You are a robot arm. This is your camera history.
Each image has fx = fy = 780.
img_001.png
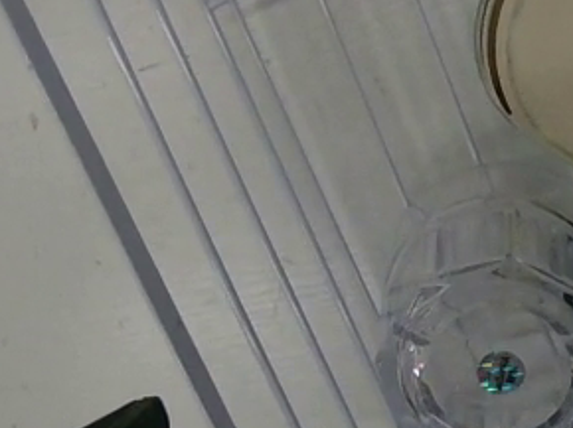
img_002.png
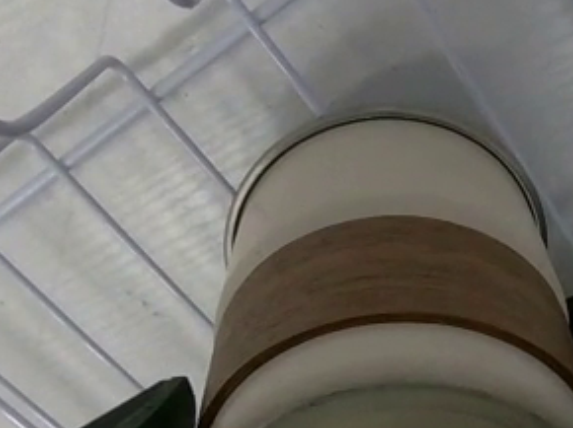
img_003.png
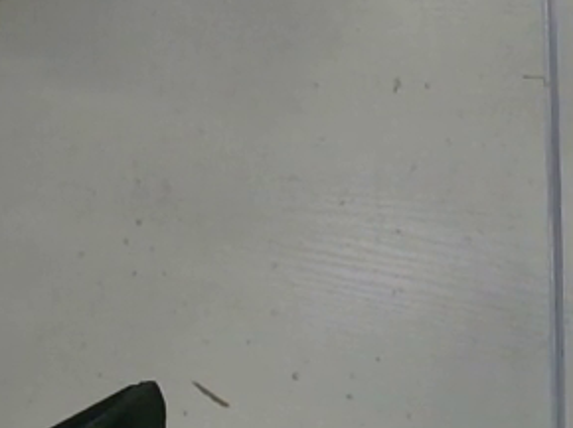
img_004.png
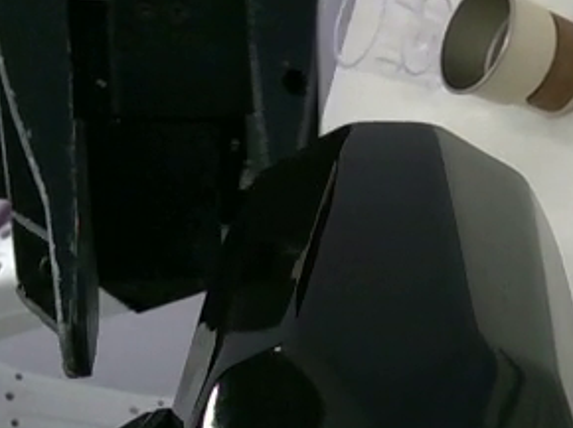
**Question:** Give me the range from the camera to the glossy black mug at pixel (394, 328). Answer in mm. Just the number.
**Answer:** 120

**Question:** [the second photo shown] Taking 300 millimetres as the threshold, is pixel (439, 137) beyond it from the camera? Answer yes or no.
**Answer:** no

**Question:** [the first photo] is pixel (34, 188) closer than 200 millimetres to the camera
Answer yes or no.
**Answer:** no

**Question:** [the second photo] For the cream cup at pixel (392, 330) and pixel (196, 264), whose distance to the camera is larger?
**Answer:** pixel (196, 264)

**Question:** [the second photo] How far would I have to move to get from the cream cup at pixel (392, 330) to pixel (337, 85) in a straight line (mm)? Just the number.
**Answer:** 101

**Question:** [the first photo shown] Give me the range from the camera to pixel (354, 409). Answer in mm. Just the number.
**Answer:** 345

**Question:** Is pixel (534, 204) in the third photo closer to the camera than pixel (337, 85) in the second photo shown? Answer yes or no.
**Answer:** no

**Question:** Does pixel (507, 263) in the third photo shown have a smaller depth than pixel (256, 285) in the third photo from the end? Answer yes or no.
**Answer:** no

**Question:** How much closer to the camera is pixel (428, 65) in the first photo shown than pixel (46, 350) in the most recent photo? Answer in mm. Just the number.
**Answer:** 593

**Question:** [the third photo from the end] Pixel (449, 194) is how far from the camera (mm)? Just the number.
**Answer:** 139

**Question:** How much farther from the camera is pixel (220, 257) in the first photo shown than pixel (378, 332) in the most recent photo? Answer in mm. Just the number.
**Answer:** 226

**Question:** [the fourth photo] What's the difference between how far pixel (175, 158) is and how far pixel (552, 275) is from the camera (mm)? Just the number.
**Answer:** 82

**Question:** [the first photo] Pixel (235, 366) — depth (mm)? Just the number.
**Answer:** 360

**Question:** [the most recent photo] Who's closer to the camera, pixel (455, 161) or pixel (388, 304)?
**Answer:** pixel (388, 304)

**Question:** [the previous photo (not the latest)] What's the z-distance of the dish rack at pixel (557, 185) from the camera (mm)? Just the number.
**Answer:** 327

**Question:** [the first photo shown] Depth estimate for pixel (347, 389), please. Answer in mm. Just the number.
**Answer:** 344

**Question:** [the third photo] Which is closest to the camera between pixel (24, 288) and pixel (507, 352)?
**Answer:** pixel (507, 352)

